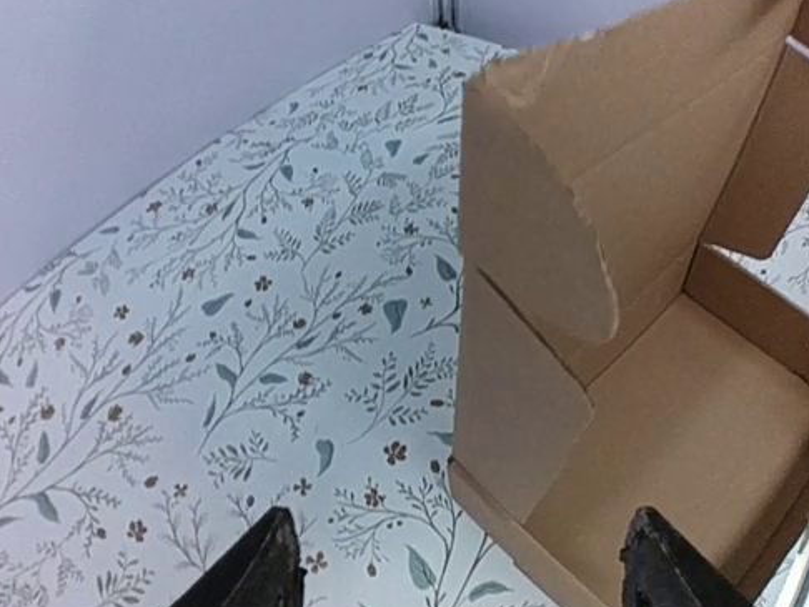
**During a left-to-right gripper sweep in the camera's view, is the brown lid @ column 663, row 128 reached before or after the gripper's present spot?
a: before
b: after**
b

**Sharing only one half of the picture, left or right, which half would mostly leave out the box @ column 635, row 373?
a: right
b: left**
b

